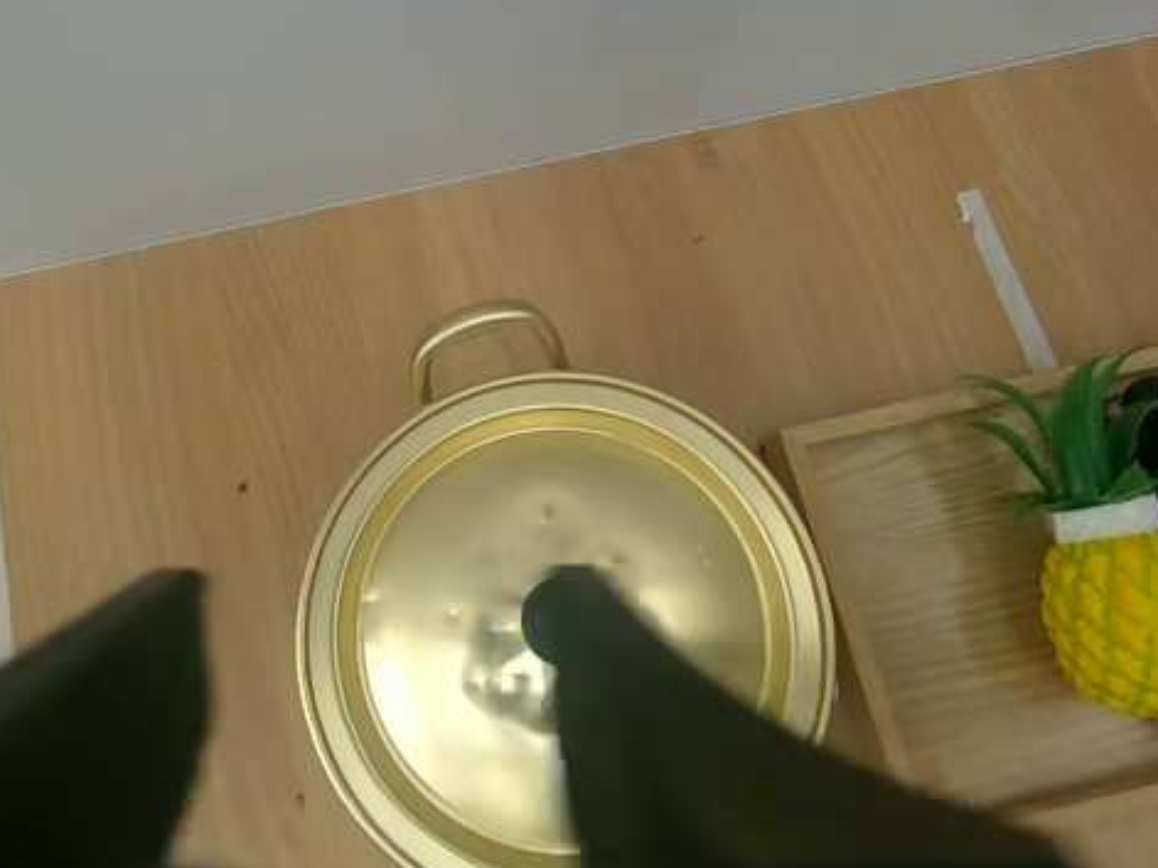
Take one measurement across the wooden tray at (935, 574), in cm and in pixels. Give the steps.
True span ≈ 15.7 cm
Edge pixels: (954, 394), (1056, 815)
Span in the image = √((1056 − 954)² + (815 − 394)²) = 433 px
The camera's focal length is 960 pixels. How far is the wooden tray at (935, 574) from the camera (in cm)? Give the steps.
Distance from the camera = focal length × true span ÷ span in the image = 960 × 15.7 ÷ 433 = 34.8 cm
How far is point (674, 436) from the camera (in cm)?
32.6
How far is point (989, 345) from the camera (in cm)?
41.5
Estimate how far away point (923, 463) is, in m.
0.390
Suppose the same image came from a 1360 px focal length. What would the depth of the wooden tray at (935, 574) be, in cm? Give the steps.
Distance from the camera = focal length × true span ÷ span in the image = 1360 × 15.7 ÷ 433 = 49.3 cm
